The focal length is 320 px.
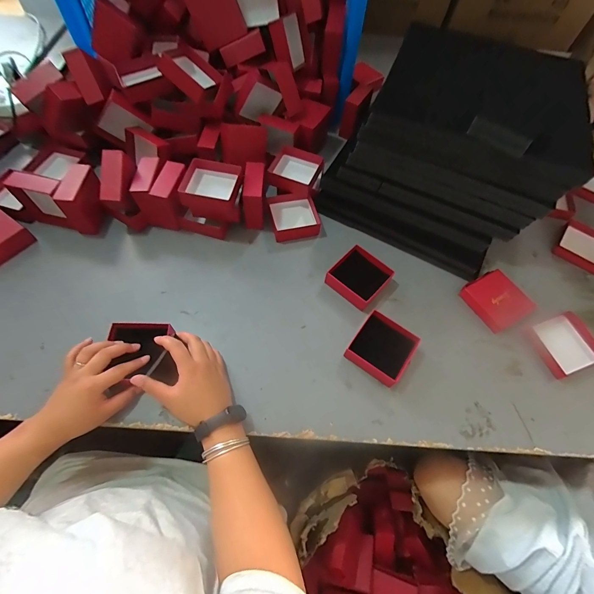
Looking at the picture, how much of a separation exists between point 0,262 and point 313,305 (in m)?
0.579

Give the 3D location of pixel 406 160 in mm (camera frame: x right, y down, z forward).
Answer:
(196, -245, 572)

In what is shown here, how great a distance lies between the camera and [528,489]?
554 mm

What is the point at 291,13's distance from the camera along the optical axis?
25.98 inches

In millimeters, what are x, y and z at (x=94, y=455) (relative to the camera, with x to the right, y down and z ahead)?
(-343, 269, 539)

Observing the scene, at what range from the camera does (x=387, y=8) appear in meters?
1.117

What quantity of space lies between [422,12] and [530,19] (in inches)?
15.45

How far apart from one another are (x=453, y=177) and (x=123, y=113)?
2.063 ft

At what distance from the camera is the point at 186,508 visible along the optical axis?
420 mm

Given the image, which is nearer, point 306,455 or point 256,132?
point 306,455

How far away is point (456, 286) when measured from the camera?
603mm

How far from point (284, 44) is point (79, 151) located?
1.579 ft

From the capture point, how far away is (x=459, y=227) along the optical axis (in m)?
0.607

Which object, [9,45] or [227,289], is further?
[9,45]

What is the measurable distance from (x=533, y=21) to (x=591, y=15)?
204mm

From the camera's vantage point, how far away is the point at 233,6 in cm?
71.1

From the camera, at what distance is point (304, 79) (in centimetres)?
69.6

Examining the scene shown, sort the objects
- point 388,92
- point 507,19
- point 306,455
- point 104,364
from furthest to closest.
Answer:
point 507,19 > point 306,455 > point 388,92 > point 104,364

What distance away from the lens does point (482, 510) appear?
1.732 feet

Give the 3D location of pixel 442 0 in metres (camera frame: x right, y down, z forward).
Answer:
(0.509, -1.037, 1.114)

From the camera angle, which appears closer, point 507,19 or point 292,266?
point 292,266

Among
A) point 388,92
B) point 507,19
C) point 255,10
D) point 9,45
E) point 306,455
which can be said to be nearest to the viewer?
point 388,92

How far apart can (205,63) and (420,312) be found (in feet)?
2.244
